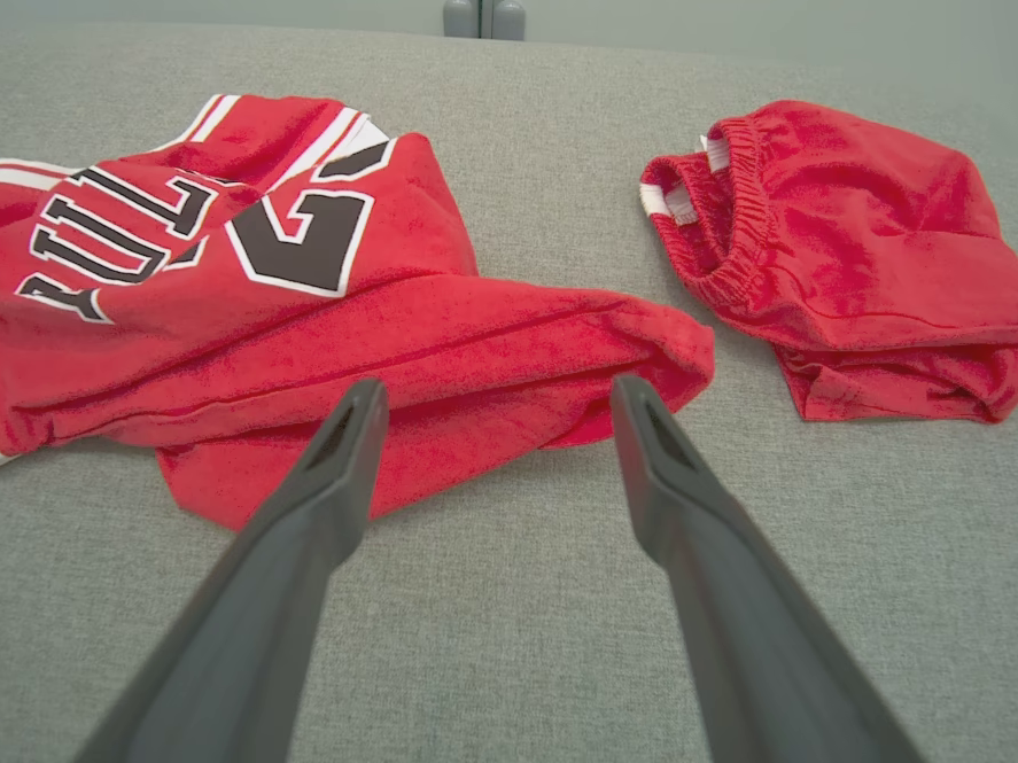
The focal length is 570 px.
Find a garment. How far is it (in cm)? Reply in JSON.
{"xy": [825, 216], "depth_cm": 26.8}
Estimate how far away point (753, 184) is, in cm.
26.6
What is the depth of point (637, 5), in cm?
71.9
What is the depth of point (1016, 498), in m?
0.236
